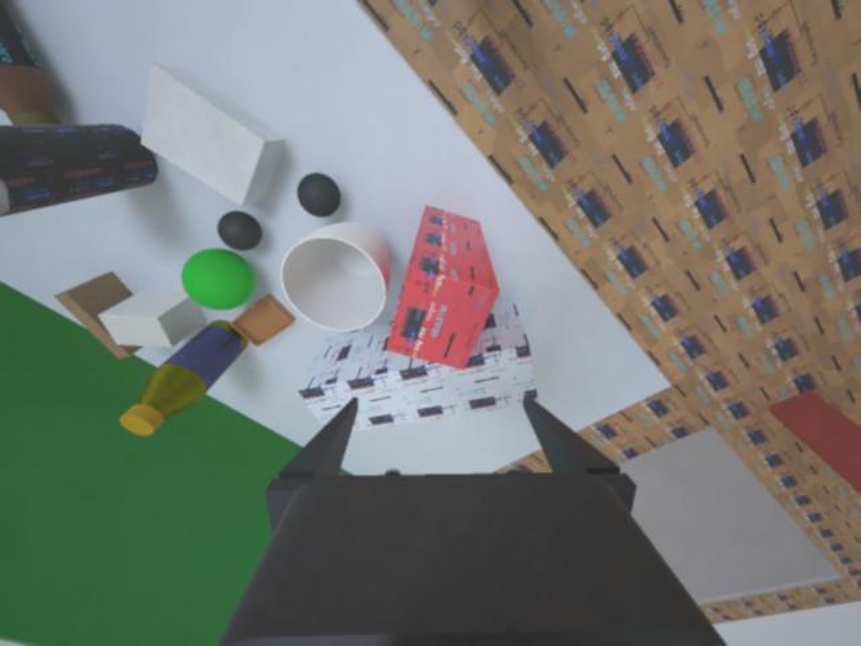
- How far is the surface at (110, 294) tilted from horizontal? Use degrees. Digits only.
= 90
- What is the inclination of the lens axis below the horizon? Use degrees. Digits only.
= 57
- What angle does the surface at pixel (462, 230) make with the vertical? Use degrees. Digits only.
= 0
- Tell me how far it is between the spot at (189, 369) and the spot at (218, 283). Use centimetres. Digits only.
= 10.7
